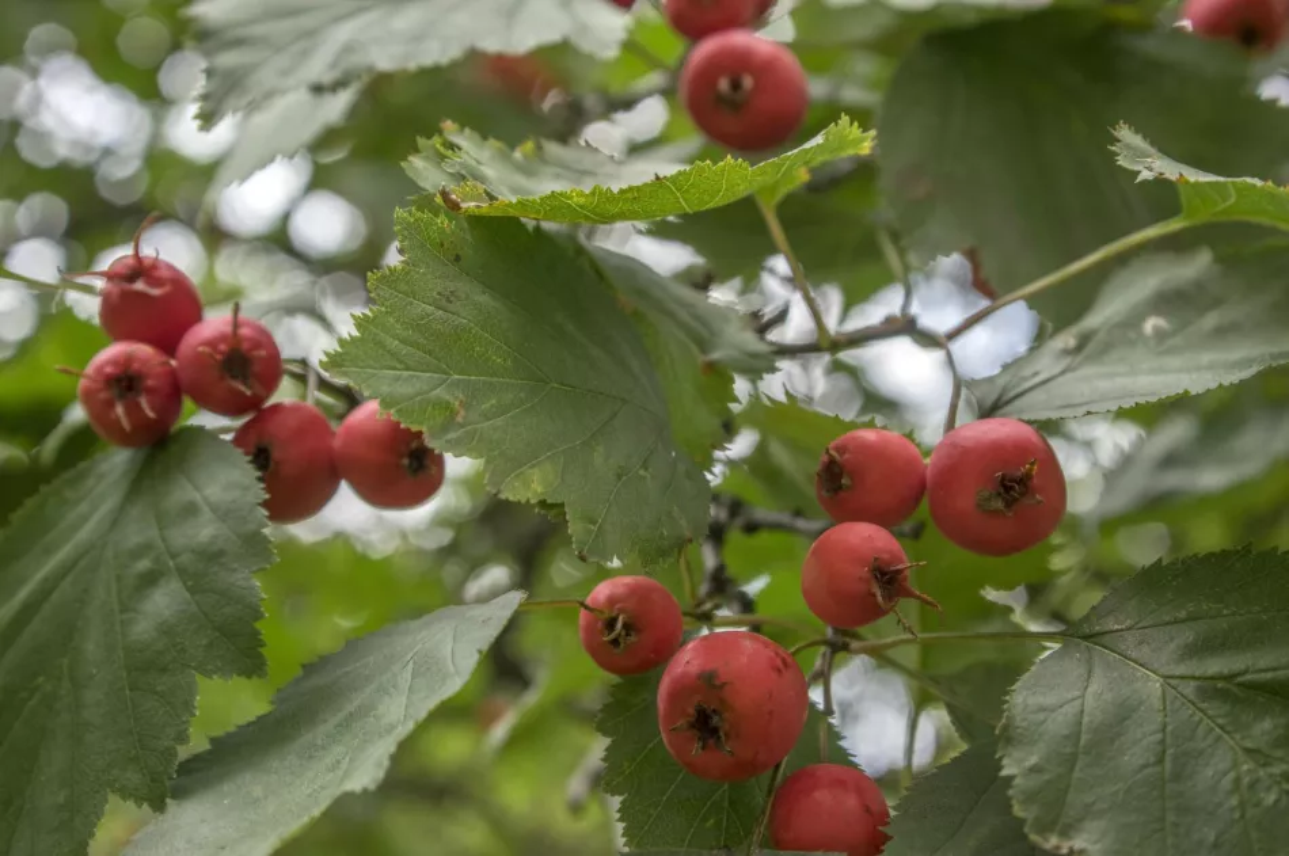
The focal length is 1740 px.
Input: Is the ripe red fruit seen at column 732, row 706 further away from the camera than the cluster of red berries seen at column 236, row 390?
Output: No.
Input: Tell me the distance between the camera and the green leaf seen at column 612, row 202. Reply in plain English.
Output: The photo places the green leaf seen at column 612, row 202 at a depth of 18.0 centimeters.
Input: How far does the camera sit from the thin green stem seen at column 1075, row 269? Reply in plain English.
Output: Measured from the camera, the thin green stem seen at column 1075, row 269 is 21.3 centimeters away.
